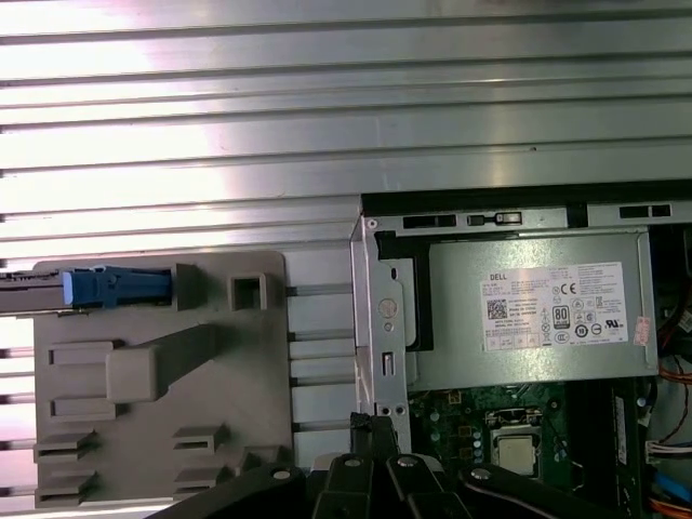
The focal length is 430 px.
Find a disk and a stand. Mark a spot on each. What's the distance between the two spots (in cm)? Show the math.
Disk: at (114, 288), depth ≈ 24.9 cm
Stand: at (141, 411), depth ≈ 36.5 cm
Offset across the image ≈ 11.9 cm
Depth offset = 36.5 - 24.9 = 11.6 cm
Distance = sqrt(offset across the image^2 + depth offset^2) = sqrt(11.9^2 + 11.6^2) = 16.6 cm
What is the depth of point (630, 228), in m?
0.223
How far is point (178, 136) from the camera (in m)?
0.381
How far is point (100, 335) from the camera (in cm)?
36.6
